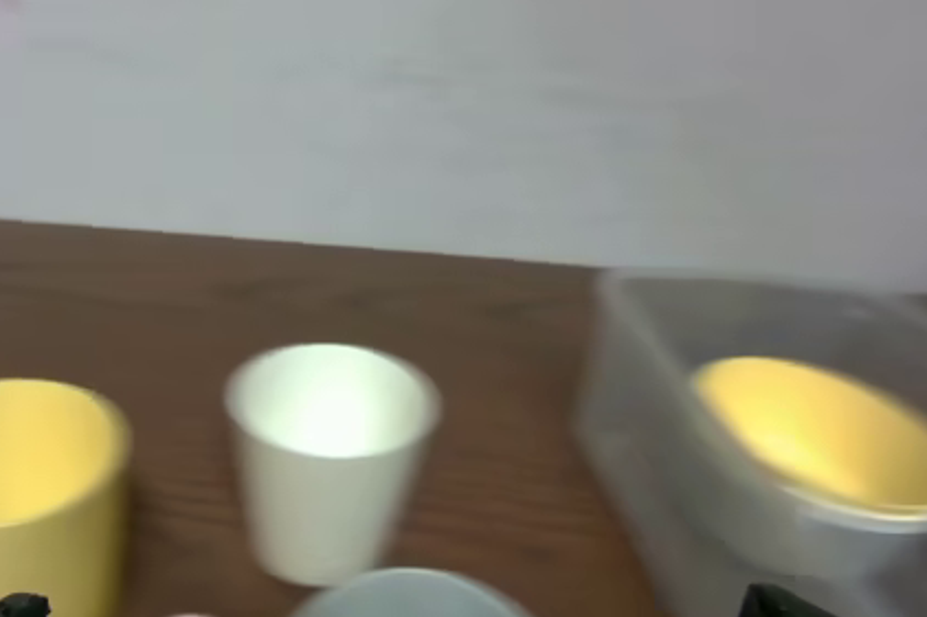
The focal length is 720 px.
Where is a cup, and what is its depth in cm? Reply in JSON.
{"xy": [332, 405], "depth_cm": 31.6}
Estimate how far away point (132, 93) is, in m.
0.52
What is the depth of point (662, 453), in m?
0.32
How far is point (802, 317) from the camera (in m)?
0.40
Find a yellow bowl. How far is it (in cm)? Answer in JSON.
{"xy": [824, 429], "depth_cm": 38.4}
